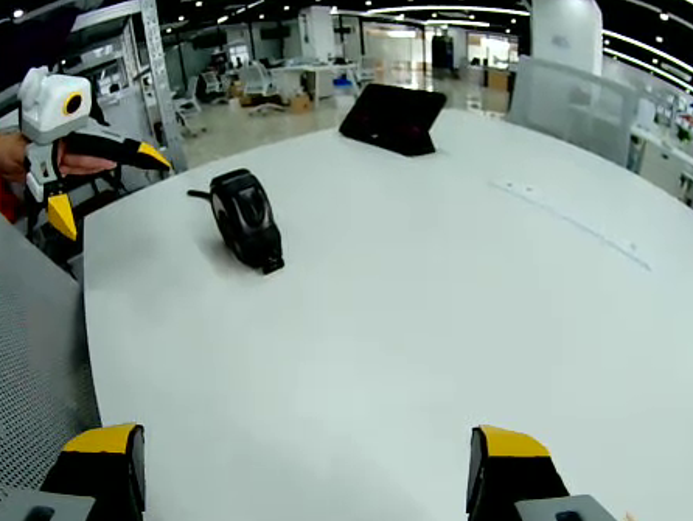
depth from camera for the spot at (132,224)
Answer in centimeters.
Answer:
approximately 41.0 centimeters
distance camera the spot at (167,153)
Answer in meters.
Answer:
approximately 0.953 meters
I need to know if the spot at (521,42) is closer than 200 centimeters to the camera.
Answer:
no
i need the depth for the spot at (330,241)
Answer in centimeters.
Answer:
approximately 34.8 centimeters
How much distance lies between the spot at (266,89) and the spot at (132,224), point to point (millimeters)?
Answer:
approximately 4639 millimeters
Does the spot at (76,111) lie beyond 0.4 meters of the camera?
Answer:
no
